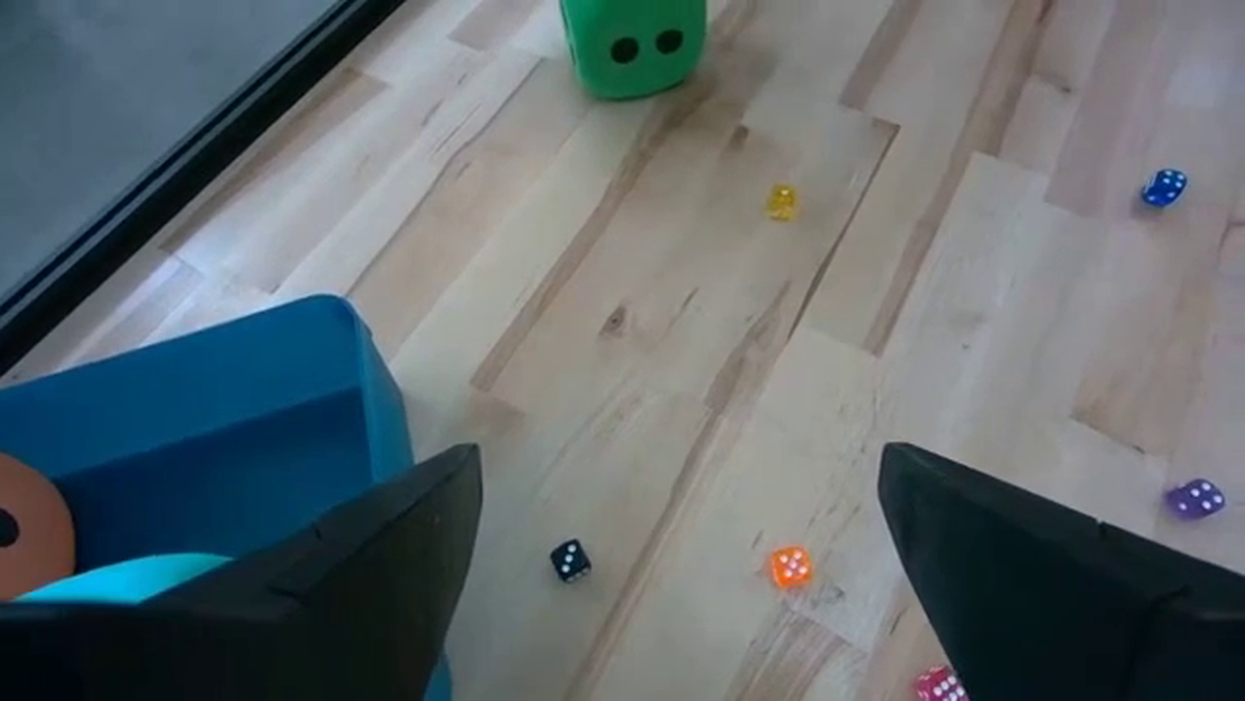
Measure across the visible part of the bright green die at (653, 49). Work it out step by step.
Physical size ~ 7.9 cm
Endpoints: (570, 49), (701, 49)
Size in the image = 701 - 570 = 131 px
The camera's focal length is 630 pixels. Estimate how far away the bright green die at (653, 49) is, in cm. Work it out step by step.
Depth = focal length * physical size / size in the image = 630 * 7.9 / 131 = 38.0 cm
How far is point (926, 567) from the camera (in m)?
0.093
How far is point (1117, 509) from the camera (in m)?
0.273
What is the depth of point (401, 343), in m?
0.332
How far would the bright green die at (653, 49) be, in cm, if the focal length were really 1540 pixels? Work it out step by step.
Depth = focal length * physical size / size in the image = 1540 * 7.9 / 131 = 92.9 cm
